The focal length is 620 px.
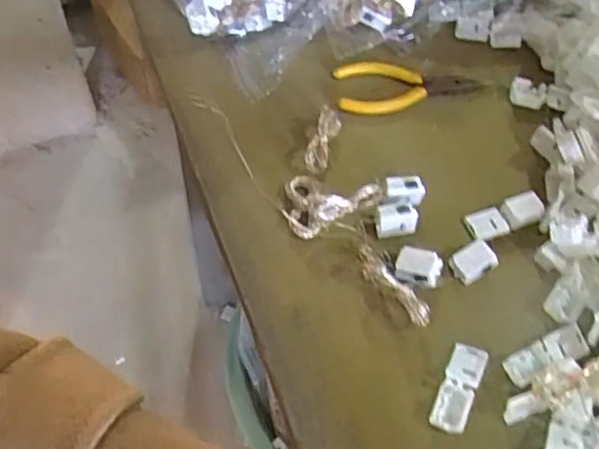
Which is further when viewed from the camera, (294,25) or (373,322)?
(294,25)

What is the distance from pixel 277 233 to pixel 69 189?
973mm

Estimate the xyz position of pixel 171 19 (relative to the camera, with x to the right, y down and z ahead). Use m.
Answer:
(-0.107, -0.171, 0.516)

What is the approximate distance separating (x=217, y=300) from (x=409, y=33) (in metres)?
0.71

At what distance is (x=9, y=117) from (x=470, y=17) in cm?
98.4

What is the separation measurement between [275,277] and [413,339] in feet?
0.31

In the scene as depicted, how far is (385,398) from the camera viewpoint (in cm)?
36.1

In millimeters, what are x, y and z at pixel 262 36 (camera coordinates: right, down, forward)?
(-30, -151, 497)

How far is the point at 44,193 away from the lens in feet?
4.14

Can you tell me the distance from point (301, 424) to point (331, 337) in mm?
54

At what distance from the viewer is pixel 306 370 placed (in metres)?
0.36

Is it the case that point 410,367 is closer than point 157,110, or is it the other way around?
point 410,367

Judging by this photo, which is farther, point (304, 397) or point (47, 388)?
point (304, 397)

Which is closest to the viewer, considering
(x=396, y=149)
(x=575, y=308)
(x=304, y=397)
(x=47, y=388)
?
(x=47, y=388)

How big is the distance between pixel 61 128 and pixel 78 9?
341 mm

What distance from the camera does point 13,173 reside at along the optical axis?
1.25 m

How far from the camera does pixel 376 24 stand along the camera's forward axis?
19.47 inches

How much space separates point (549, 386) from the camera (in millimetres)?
348

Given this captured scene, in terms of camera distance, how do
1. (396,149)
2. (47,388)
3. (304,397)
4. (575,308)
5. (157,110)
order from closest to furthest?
(47,388), (304,397), (575,308), (396,149), (157,110)

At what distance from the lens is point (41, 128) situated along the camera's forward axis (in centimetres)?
125.6

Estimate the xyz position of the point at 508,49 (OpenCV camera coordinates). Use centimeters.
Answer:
(17.6, -14.8, 52.1)

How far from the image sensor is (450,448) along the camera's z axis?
34.9 centimetres

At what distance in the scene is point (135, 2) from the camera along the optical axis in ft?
1.77
